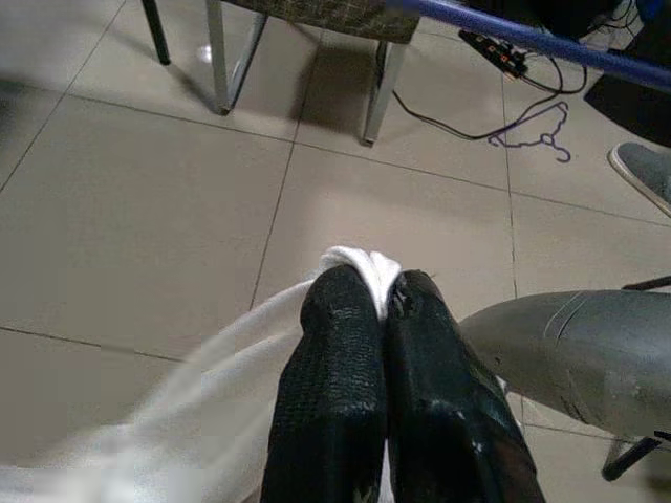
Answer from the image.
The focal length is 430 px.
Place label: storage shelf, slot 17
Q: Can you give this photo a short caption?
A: Black gripper holding white fabric
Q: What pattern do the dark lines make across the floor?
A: They form a grid of large tiles.
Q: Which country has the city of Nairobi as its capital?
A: Kenya
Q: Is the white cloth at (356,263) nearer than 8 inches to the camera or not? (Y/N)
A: Y.
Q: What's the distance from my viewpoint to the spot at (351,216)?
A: Approx. 37.9 inches.
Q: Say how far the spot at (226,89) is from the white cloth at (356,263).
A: Approx. 39.4 inches.
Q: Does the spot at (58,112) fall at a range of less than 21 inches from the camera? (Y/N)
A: N.
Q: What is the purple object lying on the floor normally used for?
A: It is a hanger, normally used for hanging up clothes.
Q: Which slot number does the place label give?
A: The label gives slot 17.
